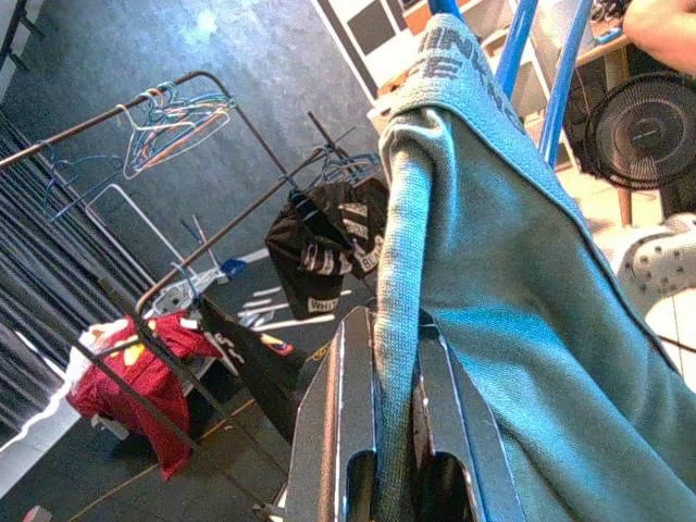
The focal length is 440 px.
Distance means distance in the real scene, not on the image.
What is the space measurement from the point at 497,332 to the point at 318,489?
0.228 ft

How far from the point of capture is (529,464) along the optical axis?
4.06 inches

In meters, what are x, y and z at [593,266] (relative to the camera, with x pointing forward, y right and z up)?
(0.127, 0.070, -0.002)

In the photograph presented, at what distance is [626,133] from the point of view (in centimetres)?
100.7

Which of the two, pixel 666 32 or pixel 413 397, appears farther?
pixel 666 32

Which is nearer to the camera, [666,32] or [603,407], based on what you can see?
[603,407]

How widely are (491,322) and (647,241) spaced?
268 millimetres

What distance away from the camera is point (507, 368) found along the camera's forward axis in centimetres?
11.1

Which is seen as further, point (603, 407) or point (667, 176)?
point (667, 176)

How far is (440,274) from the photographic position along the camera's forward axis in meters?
0.11

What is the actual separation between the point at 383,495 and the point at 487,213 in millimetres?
67

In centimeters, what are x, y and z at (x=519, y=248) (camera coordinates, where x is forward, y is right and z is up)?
(11.6, 4.4, 0.3)

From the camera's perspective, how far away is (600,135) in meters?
1.05

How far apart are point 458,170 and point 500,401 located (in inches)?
2.20

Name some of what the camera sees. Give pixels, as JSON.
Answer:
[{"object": "rail", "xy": [234, 222]}]

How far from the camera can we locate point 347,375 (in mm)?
77

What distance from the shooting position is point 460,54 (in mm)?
104

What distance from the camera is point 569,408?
0.11 meters
